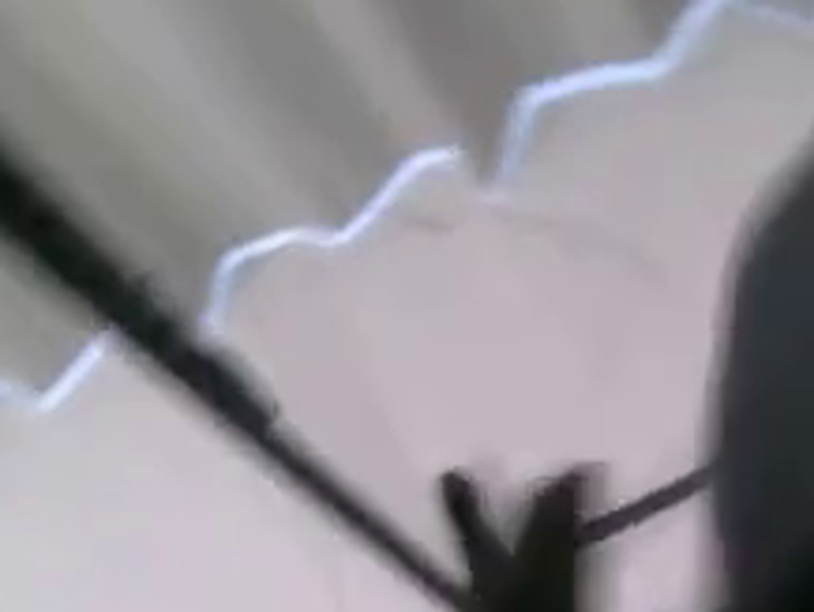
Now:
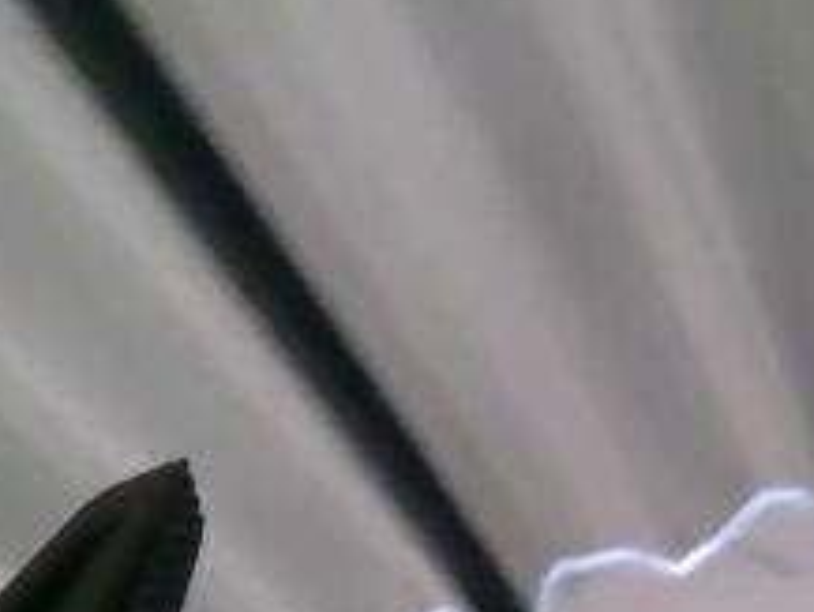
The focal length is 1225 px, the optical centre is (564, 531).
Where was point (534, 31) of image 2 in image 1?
out of view
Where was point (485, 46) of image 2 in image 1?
out of view
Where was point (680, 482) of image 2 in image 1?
[324, 151]
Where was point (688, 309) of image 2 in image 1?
out of view
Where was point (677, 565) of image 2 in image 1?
[338, 237]
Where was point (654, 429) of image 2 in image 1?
[285, 96]
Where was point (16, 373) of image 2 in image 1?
out of view
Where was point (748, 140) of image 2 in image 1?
out of view
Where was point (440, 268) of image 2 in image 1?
out of view
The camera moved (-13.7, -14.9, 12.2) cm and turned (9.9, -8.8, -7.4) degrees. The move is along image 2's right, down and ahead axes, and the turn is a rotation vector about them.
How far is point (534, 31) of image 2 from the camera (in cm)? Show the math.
Same point in image 1: out of view, so can't triangulate
Depth ≈ 93.7 cm
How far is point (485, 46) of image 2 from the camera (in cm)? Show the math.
Same point in image 1: out of view, so can't triangulate
Depth ≈ 93.9 cm
